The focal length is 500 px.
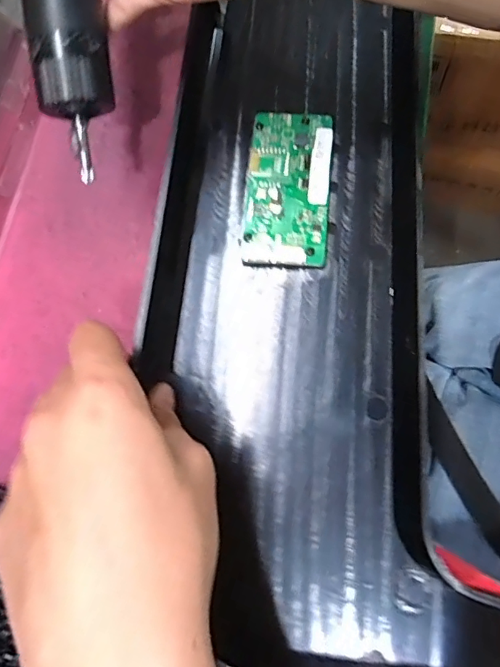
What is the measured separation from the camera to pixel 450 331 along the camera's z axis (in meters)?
0.440

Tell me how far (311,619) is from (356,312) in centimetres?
14.1

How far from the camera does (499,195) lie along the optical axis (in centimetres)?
94.1

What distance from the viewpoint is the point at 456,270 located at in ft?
1.561

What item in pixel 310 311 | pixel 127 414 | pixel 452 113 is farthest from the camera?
pixel 452 113

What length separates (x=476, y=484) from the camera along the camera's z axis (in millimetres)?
405

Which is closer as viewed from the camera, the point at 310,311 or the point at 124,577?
the point at 124,577

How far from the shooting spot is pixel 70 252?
30.4 cm

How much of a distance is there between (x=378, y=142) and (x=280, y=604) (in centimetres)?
24.3

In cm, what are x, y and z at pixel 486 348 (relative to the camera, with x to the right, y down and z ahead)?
(20.4, 0.7, 42.5)

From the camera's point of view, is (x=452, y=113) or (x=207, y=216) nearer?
(x=207, y=216)

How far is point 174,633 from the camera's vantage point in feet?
0.556

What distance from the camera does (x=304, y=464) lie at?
0.273m

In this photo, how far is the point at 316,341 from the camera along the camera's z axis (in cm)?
27.6

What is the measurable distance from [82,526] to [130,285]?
149 millimetres

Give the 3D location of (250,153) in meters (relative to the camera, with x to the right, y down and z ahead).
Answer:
(0.001, -0.112, 0.288)

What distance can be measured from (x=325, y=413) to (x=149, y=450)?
106mm

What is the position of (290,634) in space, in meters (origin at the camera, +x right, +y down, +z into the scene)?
(0.021, 0.128, 0.266)

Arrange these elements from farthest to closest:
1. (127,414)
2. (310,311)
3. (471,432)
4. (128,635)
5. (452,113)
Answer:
(452,113) → (471,432) → (310,311) → (127,414) → (128,635)

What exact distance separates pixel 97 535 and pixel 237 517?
0.108 metres

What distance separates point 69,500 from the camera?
181 mm

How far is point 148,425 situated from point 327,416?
105mm

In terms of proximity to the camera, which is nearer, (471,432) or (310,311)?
(310,311)
